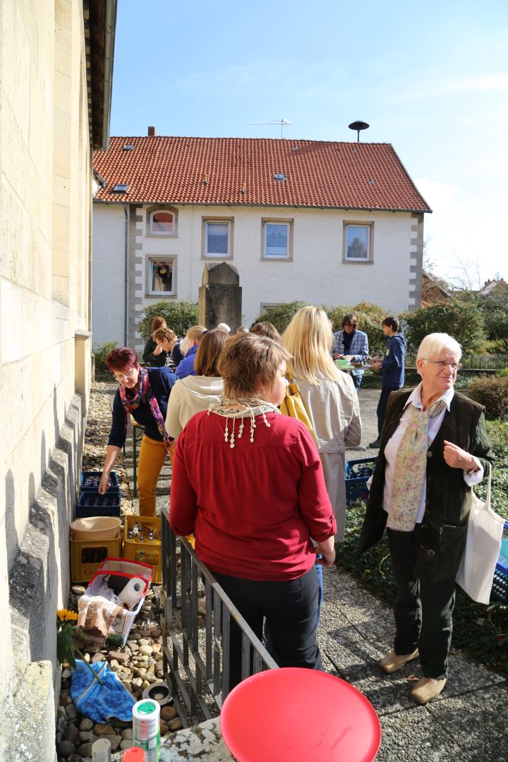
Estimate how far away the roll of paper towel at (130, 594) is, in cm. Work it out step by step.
Edge pixels: (143, 580), (124, 606)
True span: about 21.3 cm
Span in pixels = sqrt((143 - 124)^2 + (606 - 580)^2) = 32 px
Focal length: about 600 px
Distance from the camera = focal length * true span / span in pixels = 600 * 21.3 / 32 = 399.4 cm
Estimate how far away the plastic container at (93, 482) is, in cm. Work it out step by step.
Edge pixels: (80, 482), (118, 482)
True span: about 37.9 cm
Span in pixels = 118 - 80 = 38 px
Distance from the camera = focal length * true span / span in pixels = 600 * 37.9 / 38 = 598.4 cm
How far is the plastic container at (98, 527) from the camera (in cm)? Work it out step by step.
Edge pixels: (69, 529), (120, 528)
True span: about 37.1 cm
Span in pixels = sqrt((120 - 69)^2 + (529 - 528)^2) = 51 px
Distance from the camera = focal length * true span / span in pixels = 600 * 37.1 / 51 = 436.5 cm
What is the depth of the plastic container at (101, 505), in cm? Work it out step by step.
Edge pixels: (76, 505), (120, 503)
True span: about 37.5 cm
Span in pixels = sqrt((120 - 76)^2 + (505 - 503)^2) = 44 px
Distance from the camera = focal length * true span / span in pixels = 600 * 37.5 / 44 = 511.4 cm
